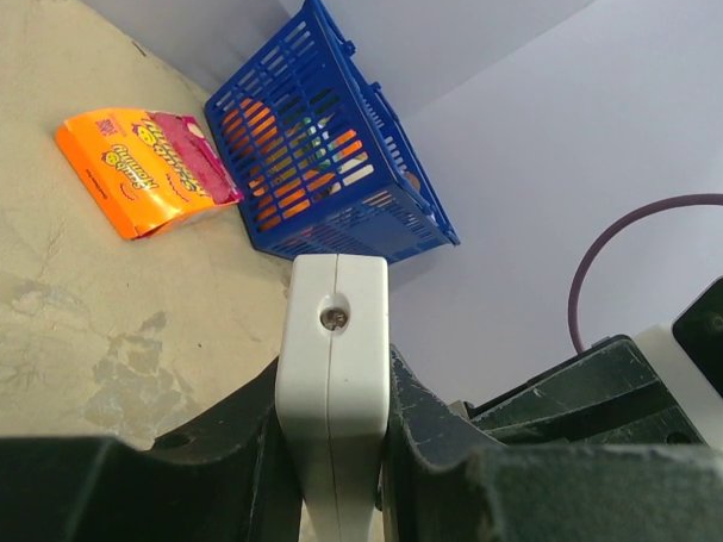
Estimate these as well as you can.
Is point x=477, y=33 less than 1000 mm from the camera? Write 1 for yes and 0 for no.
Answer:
1
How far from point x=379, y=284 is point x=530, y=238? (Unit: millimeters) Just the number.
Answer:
814
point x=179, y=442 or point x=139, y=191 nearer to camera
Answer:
point x=179, y=442
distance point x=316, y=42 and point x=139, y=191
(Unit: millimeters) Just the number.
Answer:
299
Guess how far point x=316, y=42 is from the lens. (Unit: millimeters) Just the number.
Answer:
554
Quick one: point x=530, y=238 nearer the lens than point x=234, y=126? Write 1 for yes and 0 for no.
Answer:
0
